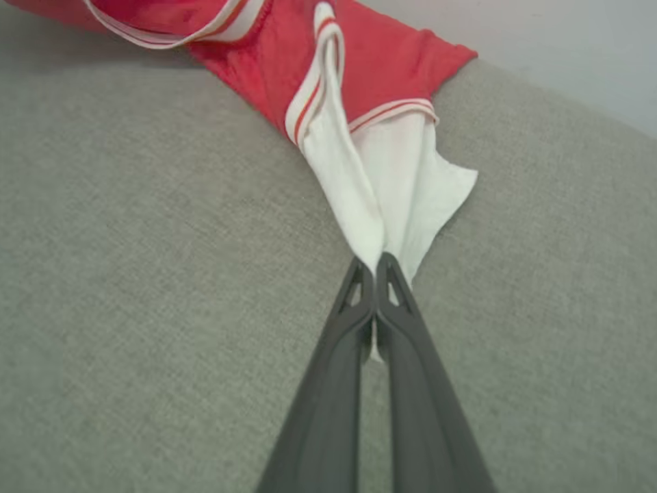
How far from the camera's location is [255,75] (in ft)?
0.71

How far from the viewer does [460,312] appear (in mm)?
156

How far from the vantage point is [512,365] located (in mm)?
145

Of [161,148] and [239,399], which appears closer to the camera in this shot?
[239,399]

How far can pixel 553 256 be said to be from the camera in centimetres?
17.2

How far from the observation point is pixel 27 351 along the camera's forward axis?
149 millimetres

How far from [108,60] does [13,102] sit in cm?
6.2

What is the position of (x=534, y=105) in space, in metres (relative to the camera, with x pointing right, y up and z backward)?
(0.164, 0.113, -0.245)

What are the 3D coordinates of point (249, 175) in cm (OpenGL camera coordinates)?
(-4.3, 3.9, -19.0)

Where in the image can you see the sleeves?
(384, 184)

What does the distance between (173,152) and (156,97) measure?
5.0cm

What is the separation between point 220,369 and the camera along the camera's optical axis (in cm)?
14.5

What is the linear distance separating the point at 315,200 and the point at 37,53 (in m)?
0.23

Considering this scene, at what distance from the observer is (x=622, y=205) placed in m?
0.20

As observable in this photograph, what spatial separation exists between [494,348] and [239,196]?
150 millimetres

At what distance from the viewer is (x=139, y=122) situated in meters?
0.21

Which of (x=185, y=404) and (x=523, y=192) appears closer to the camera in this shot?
(x=185, y=404)

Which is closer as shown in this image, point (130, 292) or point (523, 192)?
point (130, 292)
